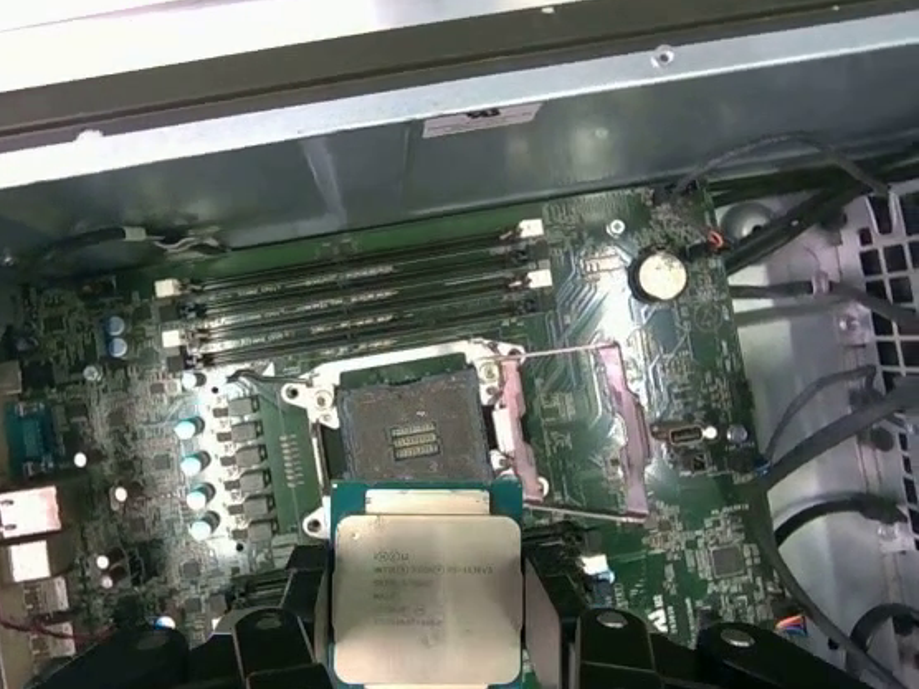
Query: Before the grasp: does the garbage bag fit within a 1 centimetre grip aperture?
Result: No garbage bag in view
Query: The round coin battery — how wide is it in reality?
Result: 2.5 centimetres
